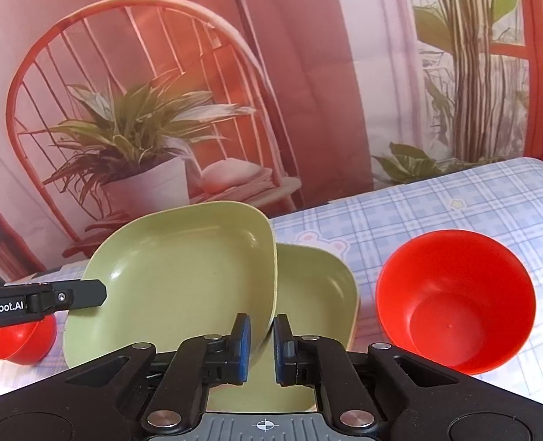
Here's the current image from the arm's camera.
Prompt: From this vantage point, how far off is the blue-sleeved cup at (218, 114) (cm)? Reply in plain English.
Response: I'd need a view that shows the blue-sleeved cup, and this one doesn't.

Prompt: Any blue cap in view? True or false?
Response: False.

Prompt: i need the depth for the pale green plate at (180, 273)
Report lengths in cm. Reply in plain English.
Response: Approximately 20.1 centimetres.

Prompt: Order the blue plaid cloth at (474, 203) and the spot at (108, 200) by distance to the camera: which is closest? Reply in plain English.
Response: The blue plaid cloth at (474, 203), it seems.

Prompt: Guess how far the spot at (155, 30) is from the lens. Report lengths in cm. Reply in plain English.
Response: Somewhere near 33.0 centimetres.

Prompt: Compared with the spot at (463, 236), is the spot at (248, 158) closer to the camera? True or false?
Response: False.

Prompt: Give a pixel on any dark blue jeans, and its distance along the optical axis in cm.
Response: I'd need a view that shows the dark blue jeans, and this one doesn't.

